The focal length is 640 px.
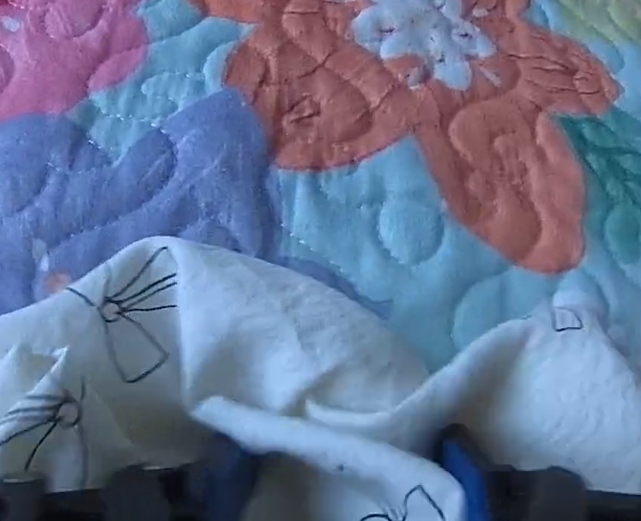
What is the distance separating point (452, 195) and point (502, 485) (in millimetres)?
112

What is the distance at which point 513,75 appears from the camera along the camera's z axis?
0.742 feet

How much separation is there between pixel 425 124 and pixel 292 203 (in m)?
0.056

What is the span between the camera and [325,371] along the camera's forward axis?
138 millimetres

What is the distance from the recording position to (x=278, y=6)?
0.214m

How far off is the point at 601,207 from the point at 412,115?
7.4 cm

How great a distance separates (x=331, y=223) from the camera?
0.600 feet

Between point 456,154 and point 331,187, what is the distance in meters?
0.046

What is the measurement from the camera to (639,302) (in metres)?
0.198

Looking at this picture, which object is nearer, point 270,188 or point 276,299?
point 276,299

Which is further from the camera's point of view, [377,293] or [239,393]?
[377,293]

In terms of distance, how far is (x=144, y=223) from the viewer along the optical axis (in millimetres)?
169

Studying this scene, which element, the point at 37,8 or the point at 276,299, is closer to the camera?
the point at 276,299

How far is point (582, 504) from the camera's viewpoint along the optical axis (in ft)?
0.272

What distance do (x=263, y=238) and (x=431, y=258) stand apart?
4.9cm

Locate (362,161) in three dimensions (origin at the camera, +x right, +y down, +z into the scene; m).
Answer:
(0.013, -0.030, 0.193)

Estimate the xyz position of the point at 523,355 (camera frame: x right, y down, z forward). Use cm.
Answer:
(5.0, 2.3, 15.2)

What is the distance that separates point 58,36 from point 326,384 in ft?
0.472

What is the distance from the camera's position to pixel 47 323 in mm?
134

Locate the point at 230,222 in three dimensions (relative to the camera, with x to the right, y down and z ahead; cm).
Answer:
(-2.5, -1.0, 17.5)

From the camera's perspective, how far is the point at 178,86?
0.190 metres
